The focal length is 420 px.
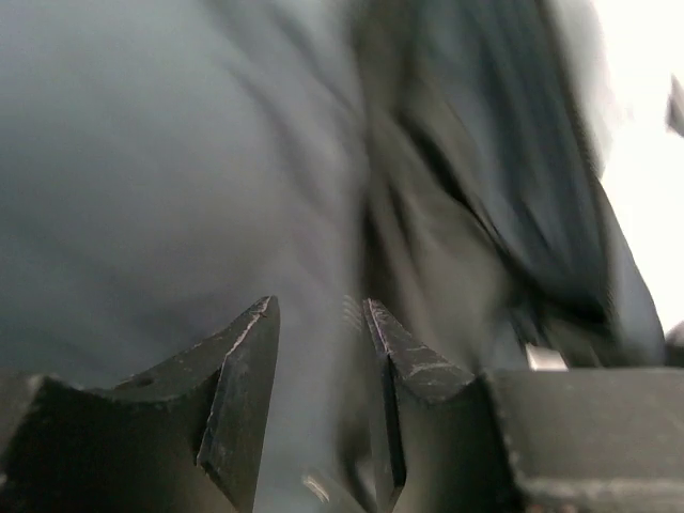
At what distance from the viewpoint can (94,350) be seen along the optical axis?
0.478 feet

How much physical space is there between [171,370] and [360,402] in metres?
0.16

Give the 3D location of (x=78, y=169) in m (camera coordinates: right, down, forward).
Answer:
(-0.079, -0.028, 0.129)

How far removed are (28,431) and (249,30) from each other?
147mm

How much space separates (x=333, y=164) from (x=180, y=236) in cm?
7.3

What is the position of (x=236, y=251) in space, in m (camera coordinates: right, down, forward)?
(-0.039, -0.004, 0.168)

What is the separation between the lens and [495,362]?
26.9 cm

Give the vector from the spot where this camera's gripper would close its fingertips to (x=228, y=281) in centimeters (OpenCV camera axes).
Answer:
(-3.7, -0.8, 2.0)

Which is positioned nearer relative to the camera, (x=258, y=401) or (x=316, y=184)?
(x=258, y=401)

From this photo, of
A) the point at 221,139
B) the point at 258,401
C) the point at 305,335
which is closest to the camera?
the point at 258,401

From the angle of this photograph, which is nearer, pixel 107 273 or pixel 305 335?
pixel 107 273

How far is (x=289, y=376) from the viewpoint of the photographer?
20.0cm

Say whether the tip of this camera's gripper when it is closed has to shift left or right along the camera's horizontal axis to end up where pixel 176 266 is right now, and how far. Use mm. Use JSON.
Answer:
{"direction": "left", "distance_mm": 53}

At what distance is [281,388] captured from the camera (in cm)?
19.9

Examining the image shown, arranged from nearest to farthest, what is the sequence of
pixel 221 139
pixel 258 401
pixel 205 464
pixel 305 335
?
pixel 205 464 → pixel 258 401 → pixel 221 139 → pixel 305 335

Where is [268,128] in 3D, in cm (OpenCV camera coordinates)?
(-2.5, -5.1, 16.3)

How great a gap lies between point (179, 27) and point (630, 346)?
11.77 inches

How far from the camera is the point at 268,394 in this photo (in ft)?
0.44

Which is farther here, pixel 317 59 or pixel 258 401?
pixel 317 59

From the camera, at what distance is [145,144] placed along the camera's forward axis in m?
0.14

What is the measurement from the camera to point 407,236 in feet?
0.69

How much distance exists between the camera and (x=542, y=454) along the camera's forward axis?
31mm

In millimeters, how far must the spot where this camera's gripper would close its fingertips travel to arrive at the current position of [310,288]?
46

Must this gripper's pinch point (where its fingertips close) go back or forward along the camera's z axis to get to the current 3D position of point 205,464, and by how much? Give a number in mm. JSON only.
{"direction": "back", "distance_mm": 77}

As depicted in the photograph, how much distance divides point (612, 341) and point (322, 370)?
19.1cm

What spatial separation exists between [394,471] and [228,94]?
13.3 centimetres

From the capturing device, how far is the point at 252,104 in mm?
156
